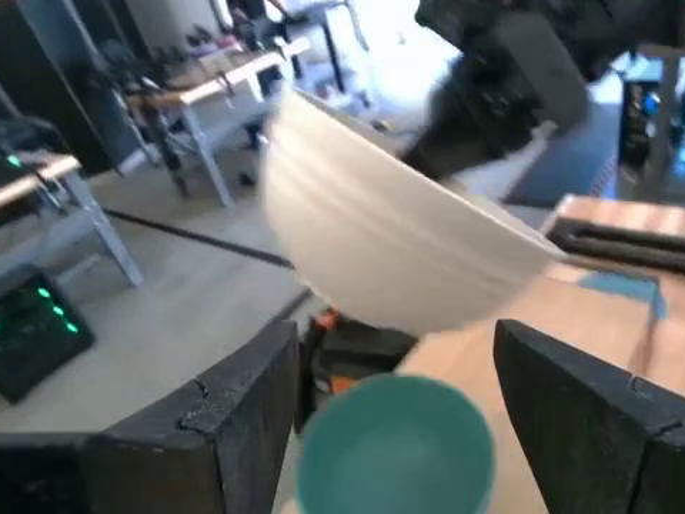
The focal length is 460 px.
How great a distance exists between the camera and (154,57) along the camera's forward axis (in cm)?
288.4

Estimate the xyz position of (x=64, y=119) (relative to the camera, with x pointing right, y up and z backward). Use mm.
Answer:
(-2146, 1065, -3604)

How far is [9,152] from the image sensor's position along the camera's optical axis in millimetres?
2213

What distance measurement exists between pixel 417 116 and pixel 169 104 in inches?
84.20

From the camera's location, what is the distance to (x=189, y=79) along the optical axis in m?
2.670

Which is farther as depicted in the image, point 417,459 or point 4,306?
point 4,306

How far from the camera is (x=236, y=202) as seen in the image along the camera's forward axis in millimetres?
3521

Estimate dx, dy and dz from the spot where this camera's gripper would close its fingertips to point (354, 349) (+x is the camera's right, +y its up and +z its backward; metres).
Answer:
(0.017, -0.206, -1.023)

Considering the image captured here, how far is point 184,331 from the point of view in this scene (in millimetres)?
2323

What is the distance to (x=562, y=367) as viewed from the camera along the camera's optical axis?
0.253 ft

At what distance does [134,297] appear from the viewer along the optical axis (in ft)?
9.004

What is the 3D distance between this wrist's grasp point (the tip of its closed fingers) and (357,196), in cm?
8.3

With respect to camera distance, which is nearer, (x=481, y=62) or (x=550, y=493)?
(x=550, y=493)

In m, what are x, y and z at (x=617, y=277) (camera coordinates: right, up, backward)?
(0.395, -0.030, -0.651)

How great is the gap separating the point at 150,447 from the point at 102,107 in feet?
14.555

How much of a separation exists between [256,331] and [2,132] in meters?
1.598

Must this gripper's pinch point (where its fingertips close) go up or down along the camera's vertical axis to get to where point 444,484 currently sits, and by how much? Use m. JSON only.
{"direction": "down", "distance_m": 0.153}

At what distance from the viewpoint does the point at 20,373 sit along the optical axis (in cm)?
218.3

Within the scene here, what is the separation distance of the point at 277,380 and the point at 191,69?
3069mm

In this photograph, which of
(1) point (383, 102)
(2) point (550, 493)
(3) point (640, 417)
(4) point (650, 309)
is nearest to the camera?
(3) point (640, 417)

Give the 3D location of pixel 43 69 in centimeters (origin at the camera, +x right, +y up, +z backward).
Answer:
(-217.9, 136.7, -339.8)

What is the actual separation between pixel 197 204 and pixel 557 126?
3727 millimetres

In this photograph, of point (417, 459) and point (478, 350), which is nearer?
point (417, 459)

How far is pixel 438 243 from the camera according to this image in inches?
7.01

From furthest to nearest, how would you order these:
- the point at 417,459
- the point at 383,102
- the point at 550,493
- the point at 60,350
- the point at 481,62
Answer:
1. the point at 383,102
2. the point at 60,350
3. the point at 417,459
4. the point at 481,62
5. the point at 550,493

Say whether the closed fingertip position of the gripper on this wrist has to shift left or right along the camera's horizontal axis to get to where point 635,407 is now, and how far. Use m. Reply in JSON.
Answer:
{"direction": "right", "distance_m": 0.029}

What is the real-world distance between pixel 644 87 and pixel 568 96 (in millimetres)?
2449
